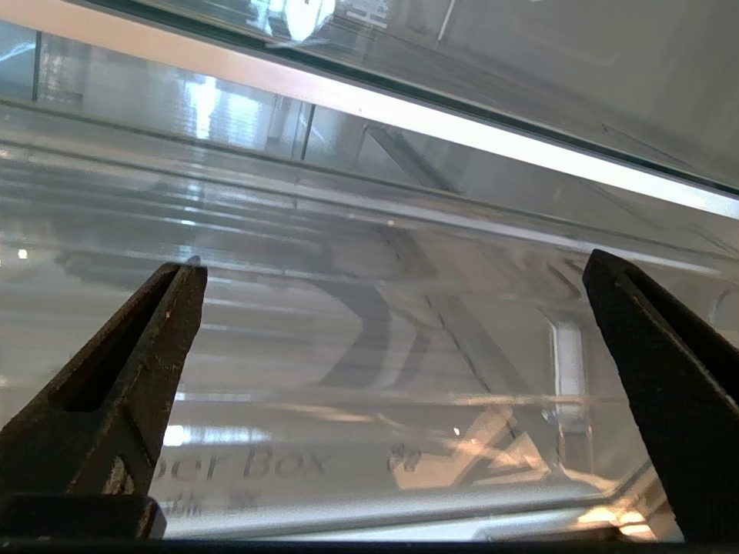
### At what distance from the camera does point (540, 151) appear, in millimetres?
Maybe 159 millimetres.

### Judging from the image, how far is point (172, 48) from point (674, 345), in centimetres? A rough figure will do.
It comes to 13 centimetres.

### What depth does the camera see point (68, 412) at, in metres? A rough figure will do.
Approximately 0.07 metres.

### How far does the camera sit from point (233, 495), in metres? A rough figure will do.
Depth: 0.20 metres.

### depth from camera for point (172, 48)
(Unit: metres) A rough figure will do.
Roughly 0.12 metres from the viewpoint.

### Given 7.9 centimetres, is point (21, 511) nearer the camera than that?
yes

